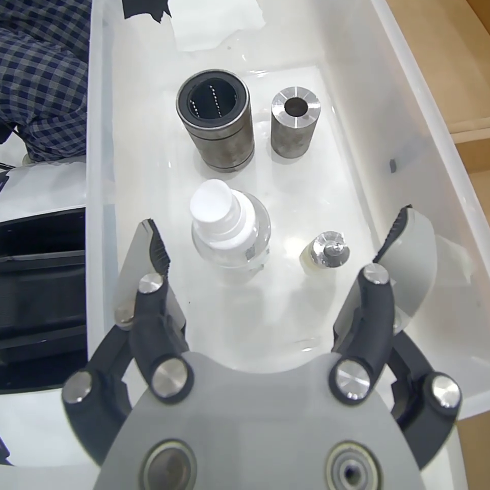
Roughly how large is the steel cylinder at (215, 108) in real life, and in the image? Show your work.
True size ≈ 8.0 cm
Edge pixels: (198, 73), (244, 165)
Apparent size = sqrt((244 - 198)^2 + (165 - 73)^2) = 103 px
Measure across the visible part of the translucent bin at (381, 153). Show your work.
True size ≈ 19.6 cm
Edge pixels: (87, 184), (470, 184)
Apparent size = 470 - 87 = 383 px
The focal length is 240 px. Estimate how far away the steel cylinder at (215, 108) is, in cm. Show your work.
Depth = focal length * true size / apparent size = 240 * 8.0 / 103 = 18.6 cm
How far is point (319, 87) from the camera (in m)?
0.251
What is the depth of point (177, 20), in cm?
19.0
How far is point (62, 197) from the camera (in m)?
0.461
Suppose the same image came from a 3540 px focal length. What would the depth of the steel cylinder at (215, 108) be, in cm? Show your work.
Depth = focal length * true size / apparent size = 3540 * 8.0 / 103 = 275.0 cm
